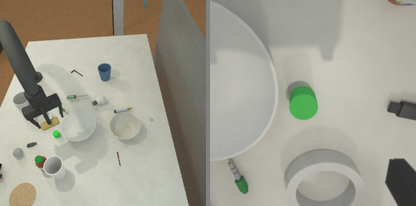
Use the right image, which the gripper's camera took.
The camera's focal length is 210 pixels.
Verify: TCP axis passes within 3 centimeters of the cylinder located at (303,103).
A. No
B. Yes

B.

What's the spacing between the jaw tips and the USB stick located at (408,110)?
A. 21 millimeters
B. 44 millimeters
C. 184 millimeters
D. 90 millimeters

C.

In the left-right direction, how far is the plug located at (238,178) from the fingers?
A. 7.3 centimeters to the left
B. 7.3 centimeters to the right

A.

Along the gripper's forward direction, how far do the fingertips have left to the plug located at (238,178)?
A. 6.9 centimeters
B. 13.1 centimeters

B.

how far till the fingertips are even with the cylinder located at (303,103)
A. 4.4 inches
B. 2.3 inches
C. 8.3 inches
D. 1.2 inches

A.

